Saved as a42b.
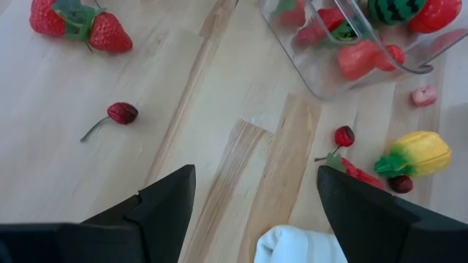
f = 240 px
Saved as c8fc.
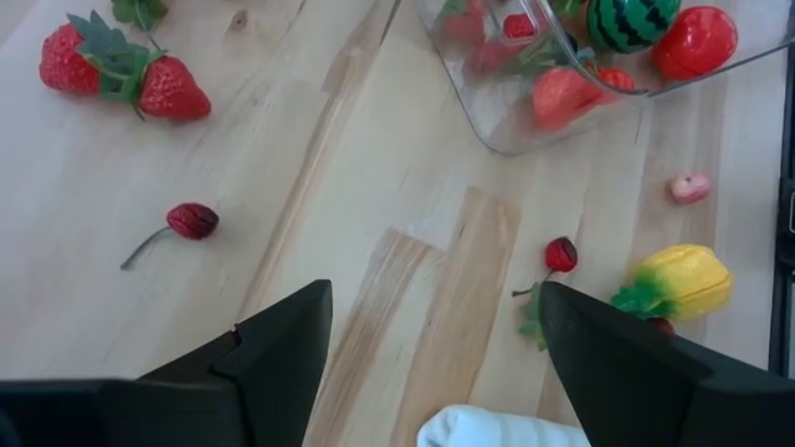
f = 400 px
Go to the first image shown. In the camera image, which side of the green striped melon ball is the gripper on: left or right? left
